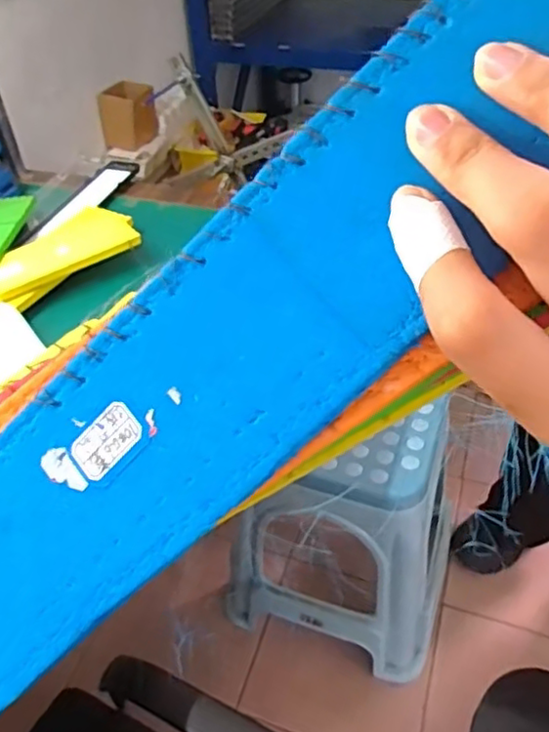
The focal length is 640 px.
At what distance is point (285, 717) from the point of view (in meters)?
1.138

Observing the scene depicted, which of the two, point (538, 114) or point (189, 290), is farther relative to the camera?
point (189, 290)

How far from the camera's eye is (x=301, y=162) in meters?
0.192

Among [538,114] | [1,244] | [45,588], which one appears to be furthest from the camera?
[1,244]

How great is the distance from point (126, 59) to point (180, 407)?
1.633 metres

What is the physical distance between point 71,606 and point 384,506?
737 millimetres

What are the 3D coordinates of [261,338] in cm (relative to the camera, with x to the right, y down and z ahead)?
(-0.4, -0.9, 18.9)

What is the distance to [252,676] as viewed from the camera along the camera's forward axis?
3.830 feet

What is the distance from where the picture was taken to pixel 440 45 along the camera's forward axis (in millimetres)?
181

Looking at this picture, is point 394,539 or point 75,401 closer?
point 75,401

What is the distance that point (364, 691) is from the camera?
1157 millimetres

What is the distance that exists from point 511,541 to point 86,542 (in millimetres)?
1253

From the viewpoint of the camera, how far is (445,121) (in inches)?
6.69

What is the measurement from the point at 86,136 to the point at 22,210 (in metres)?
0.724

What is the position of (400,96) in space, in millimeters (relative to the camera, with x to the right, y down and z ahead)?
(36, -78, 183)

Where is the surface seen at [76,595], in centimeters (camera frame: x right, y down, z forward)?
(-6.2, 7.1, 19.8)

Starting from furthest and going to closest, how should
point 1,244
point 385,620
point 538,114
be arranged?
point 385,620
point 1,244
point 538,114

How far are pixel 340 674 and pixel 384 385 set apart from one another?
1.134 meters

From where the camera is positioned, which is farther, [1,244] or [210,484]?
[1,244]

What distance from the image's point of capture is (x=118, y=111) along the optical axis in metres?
1.492

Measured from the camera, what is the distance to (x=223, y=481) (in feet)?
0.611

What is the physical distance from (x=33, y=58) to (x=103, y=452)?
1.287 metres

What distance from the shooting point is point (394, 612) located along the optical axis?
3.480ft
